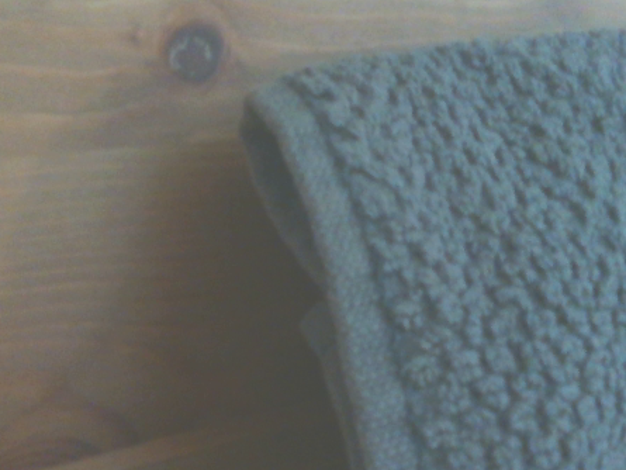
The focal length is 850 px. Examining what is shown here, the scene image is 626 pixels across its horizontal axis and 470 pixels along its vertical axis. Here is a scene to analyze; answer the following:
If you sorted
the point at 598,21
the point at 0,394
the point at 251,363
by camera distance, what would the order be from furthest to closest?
1. the point at 598,21
2. the point at 251,363
3. the point at 0,394

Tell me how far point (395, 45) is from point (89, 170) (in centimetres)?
6.4

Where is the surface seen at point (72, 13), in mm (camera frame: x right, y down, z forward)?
(-37, -34, 130)

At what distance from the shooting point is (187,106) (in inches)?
5.46

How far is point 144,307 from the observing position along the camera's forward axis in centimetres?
13.1

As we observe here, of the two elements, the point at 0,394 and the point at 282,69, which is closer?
the point at 0,394

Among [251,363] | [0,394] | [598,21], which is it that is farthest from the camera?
[598,21]

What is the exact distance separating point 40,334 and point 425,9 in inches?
3.71

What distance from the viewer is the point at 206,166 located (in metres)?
0.139

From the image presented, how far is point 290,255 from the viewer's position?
0.478 feet

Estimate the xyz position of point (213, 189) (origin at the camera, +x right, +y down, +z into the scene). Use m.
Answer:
(-0.016, -0.008, 0.139)

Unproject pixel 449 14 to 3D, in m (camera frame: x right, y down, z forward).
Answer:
(0.026, -0.042, 0.169)

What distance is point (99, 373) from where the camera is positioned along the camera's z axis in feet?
0.416

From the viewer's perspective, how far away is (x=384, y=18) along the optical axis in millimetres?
161

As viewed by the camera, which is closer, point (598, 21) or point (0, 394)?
point (0, 394)

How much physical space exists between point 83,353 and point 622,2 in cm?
14.0

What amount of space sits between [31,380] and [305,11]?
78 millimetres

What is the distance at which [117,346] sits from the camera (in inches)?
5.06

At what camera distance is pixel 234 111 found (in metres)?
0.143

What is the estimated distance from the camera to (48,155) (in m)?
0.126

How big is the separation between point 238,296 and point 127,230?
0.022 m

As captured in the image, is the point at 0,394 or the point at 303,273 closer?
the point at 0,394
